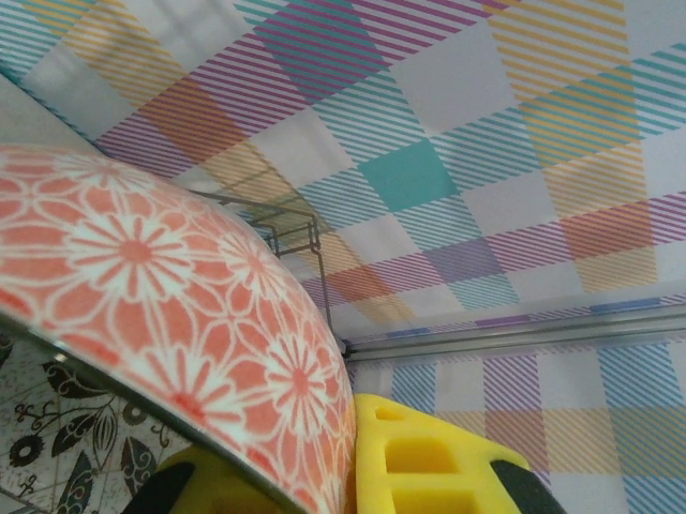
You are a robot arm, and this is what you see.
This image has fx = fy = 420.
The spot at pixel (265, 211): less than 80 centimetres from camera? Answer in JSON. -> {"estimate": true}
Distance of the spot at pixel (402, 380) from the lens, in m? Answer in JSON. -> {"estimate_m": 0.803}
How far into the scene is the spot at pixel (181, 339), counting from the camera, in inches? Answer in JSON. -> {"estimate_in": 2.0}
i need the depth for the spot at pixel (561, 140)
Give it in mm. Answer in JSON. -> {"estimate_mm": 407}
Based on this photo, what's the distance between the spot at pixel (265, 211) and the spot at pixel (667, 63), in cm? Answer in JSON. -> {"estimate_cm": 43.9}
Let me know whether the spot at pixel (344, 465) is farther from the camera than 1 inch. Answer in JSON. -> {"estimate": true}
